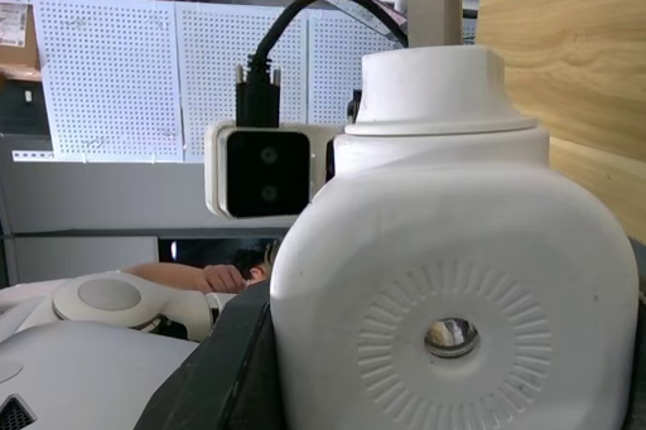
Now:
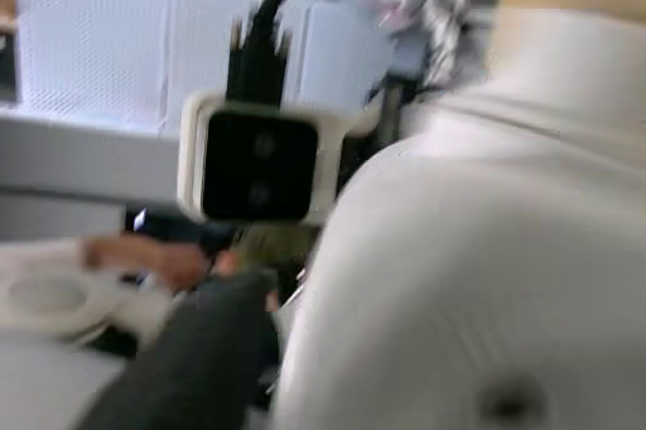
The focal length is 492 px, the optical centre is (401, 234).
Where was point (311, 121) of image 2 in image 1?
moved
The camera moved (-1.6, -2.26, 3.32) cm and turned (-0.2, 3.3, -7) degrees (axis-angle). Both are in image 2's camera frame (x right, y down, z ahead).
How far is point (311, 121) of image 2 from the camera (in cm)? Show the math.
In image 1: it moved, so can't triangulate
Depth by eye ≈ 18.9 cm
